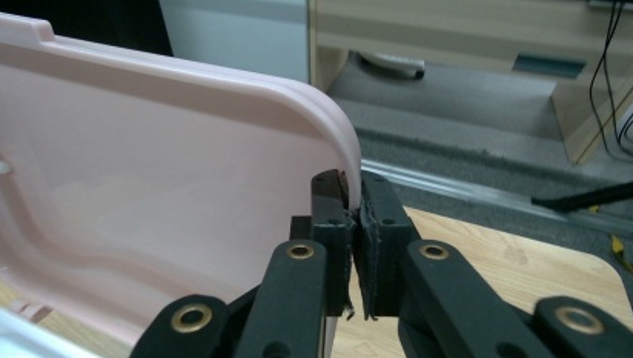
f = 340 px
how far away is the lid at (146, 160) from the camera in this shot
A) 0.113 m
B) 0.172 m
B
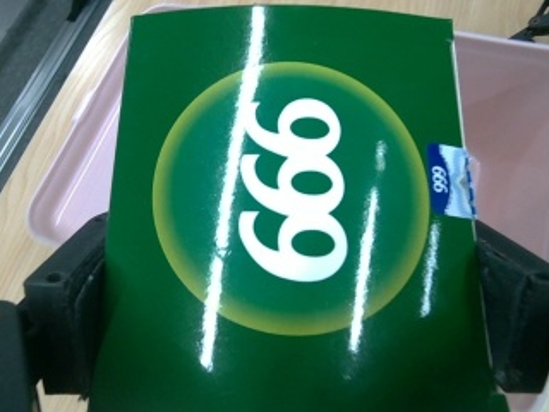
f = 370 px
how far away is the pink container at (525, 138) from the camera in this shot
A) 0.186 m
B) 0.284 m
B
